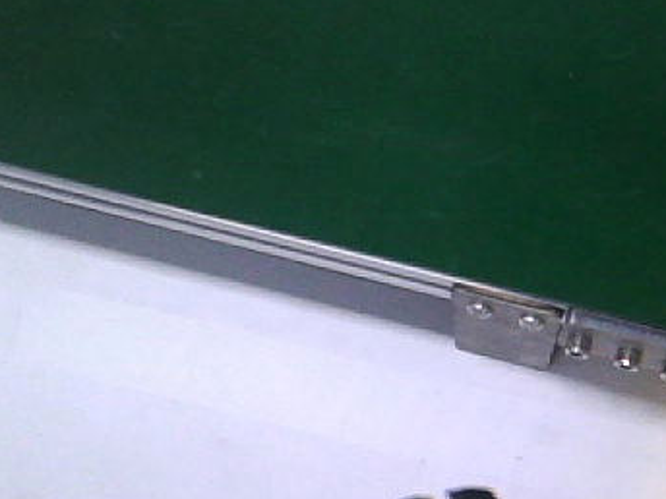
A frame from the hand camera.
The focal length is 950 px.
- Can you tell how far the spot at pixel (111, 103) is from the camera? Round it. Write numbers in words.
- Thirty-one centimetres.
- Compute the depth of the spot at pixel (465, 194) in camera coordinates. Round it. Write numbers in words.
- Twenty-eight centimetres.
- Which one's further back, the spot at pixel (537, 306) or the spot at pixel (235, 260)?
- The spot at pixel (235, 260).
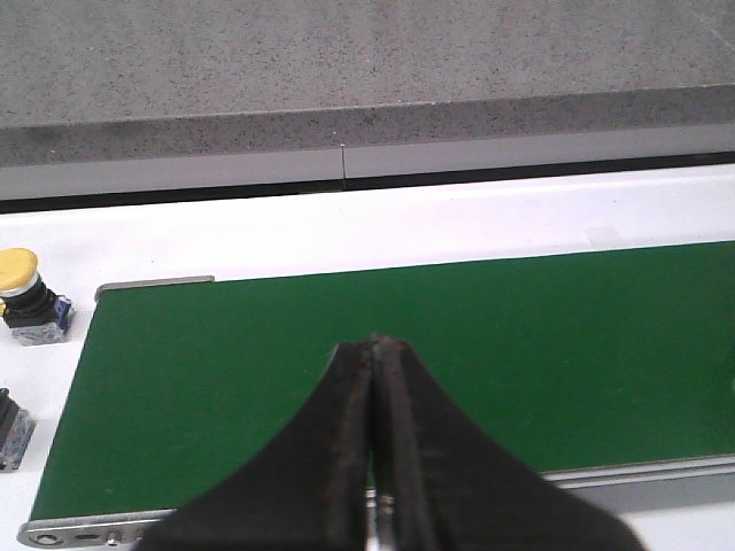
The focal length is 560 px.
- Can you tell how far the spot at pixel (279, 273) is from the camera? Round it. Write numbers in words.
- Forty-eight centimetres.
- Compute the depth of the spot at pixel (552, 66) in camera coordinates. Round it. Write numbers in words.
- Fifty-three centimetres.
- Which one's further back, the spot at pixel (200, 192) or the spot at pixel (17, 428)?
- The spot at pixel (200, 192).
